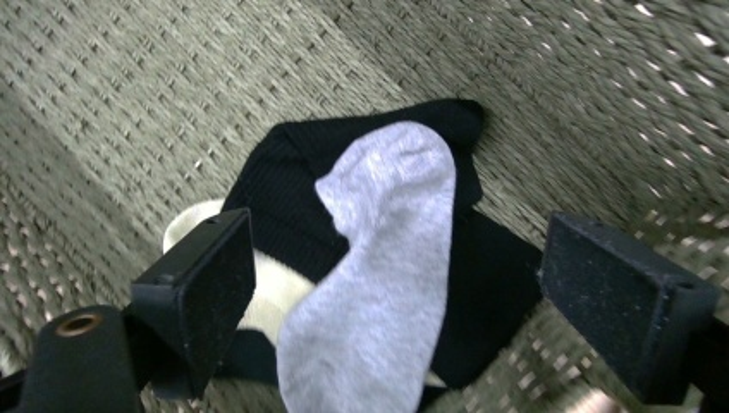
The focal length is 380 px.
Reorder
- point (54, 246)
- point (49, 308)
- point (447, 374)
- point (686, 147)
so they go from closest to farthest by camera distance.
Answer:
point (686, 147)
point (447, 374)
point (49, 308)
point (54, 246)

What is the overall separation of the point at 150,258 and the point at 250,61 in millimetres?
130

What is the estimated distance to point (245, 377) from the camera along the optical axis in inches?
7.82

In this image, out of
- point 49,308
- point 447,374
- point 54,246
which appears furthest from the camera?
point 54,246

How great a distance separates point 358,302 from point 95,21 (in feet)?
0.76

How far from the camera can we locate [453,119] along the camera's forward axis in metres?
0.17

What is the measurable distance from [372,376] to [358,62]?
16.0 centimetres

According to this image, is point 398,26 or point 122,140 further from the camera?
point 122,140

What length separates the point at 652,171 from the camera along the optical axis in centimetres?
16.1

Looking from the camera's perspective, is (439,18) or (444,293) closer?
(444,293)

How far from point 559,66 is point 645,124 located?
4.0 centimetres

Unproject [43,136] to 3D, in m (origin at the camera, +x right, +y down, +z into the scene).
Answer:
(-0.197, -0.043, 0.228)

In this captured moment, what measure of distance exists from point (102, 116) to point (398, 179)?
0.19 meters

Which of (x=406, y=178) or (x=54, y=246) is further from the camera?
(x=54, y=246)

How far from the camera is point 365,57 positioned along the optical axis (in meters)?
0.20

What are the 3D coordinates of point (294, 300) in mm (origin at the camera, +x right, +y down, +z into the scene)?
(-34, 46, 184)

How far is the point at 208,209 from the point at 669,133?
208mm

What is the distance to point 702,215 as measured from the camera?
0.474ft

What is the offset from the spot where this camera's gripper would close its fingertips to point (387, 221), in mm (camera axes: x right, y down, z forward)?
(1, 0, 46)

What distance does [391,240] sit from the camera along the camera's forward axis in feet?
0.53

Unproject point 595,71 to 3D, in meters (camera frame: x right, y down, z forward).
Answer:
(0.089, -0.051, 0.142)

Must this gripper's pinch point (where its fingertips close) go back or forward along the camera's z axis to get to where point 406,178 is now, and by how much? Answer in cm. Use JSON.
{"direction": "forward", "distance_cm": 4.4}

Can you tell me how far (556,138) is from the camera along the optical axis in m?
0.19

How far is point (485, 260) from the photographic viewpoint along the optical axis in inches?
7.09

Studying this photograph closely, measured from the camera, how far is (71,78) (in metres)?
0.23

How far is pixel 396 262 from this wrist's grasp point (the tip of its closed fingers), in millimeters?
51

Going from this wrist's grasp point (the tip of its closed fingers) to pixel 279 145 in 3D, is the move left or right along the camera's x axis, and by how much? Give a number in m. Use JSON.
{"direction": "left", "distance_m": 0.050}
